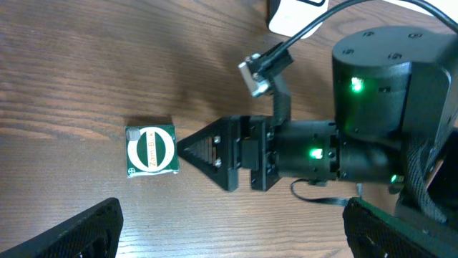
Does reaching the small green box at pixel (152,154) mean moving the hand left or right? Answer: left
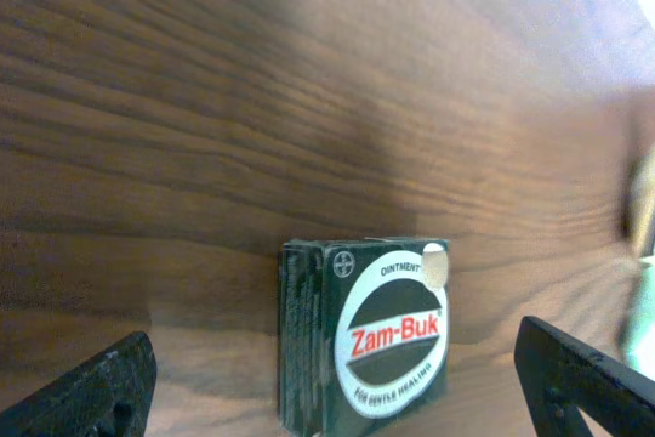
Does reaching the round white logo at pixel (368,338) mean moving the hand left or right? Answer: right
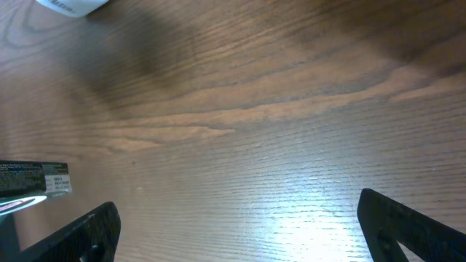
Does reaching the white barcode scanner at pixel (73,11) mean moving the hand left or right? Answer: left
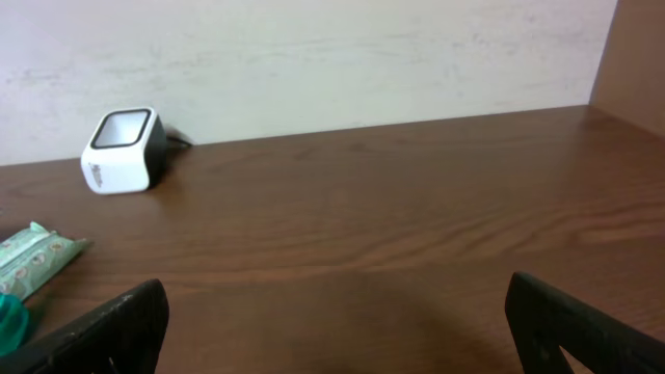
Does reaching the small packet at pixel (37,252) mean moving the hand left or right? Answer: left
